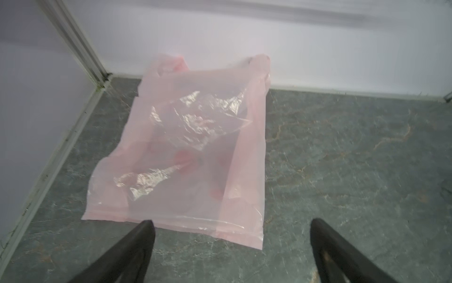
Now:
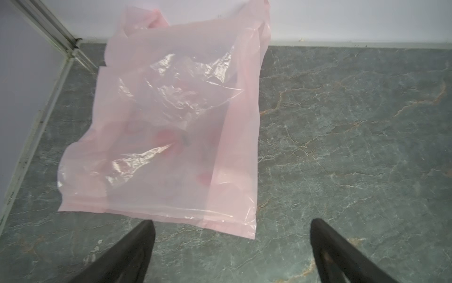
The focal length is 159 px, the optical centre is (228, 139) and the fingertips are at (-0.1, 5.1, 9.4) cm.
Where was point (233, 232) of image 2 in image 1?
[243, 243]
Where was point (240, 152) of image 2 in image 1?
[248, 171]
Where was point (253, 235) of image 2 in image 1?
[261, 247]
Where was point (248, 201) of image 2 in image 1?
[257, 213]
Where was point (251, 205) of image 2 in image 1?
[259, 217]
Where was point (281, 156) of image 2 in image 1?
[281, 178]
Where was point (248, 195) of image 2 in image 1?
[256, 208]
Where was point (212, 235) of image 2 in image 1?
[222, 247]
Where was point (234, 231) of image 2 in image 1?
[244, 242]
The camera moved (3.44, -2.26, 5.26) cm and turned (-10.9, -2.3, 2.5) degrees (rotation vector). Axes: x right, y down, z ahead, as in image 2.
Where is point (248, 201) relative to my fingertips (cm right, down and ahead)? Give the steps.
Same point in image 1: (257, 213)
Lens distortion: small
Without the rotation = (257, 213) rotated by (10.9, 2.3, -2.5) degrees = (264, 178)
Parallax in y = 178 - 201 = -23 px
Pixels from centre = 178 - 139 = 39 px
Depth = (focal length * move down - pixels from centre * move ahead) / parallax = (159 * (-2.26) - 39 * 5.26) / (-23) = (-359.34 - 205.14) / (-23) = -564.48 / (-23) = 24.5 cm
Right of the camera: about 3.1 cm
Down from the camera: about 8.9 cm
From the fingertips = (right, down, depth) - fingertips = (3.1, 8.9, 24.5) - (-0.1, 5.1, 9.4) = (3.2, 3.8, 15.1) cm
Is that point where the fingertips would close? no
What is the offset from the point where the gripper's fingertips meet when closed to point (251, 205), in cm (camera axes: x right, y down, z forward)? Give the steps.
Same point in image 1: (259, 217)
Lens distortion: small
Without the rotation = (259, 217) rotated by (10.9, 2.3, -2.5) degrees = (266, 181)
Parallax in y = 181 - 205 = -24 px
Pixels from centre = 181 - 139 = 42 px
Depth = (focal length * move down - pixels from centre * move ahead) / parallax = (159 * (-2.26) - 42 * 5.26) / (-24) = (-359.34 - 220.92) / (-24) = -580.26 / (-24) = 24.2 cm
Right of the camera: about 3.5 cm
Down from the camera: about 9.3 cm
From the fingertips = (right, down, depth) - fingertips = (3.5, 9.3, 24.2) - (-0.1, 5.1, 9.4) = (3.6, 4.2, 14.8) cm
Is that point where the fingertips would close? no
